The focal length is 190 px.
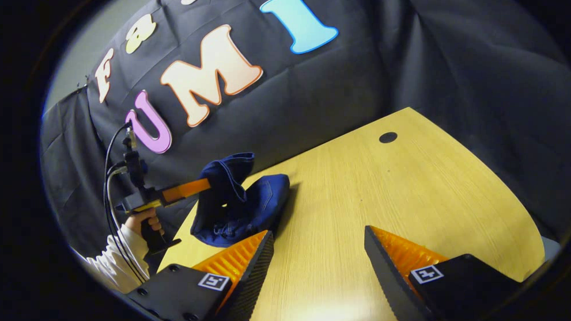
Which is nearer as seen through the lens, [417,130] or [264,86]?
[417,130]

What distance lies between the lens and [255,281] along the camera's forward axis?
0.303ft

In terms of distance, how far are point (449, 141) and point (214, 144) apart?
78.7 centimetres

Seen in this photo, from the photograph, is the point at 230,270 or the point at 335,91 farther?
the point at 335,91

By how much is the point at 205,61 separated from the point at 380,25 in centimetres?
63.3

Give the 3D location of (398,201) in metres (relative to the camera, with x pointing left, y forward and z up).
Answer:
(-0.216, 0.305, -0.094)

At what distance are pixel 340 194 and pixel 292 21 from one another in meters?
0.614

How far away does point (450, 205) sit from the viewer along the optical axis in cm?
21.6

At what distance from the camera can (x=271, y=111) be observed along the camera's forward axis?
0.617 meters

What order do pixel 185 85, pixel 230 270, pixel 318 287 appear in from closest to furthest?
pixel 230 270
pixel 318 287
pixel 185 85

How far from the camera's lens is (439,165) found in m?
0.296

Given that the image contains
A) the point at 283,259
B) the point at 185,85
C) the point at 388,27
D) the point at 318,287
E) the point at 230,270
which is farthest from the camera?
the point at 185,85

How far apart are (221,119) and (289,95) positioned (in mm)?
268

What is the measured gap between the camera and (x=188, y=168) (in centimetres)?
77.9

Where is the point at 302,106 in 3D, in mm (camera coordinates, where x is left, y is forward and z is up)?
(-53, 598, 207)

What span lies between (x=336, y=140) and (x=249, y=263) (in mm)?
605

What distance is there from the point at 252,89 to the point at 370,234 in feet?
1.952

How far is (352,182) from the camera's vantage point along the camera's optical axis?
0.432 m

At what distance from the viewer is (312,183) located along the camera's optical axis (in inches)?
20.72

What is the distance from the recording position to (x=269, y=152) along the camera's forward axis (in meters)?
0.714

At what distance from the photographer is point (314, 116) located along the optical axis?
2.026 ft

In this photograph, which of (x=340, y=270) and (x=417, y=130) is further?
(x=417, y=130)

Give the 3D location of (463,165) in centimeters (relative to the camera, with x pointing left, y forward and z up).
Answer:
(-36.0, 24.8, -1.9)
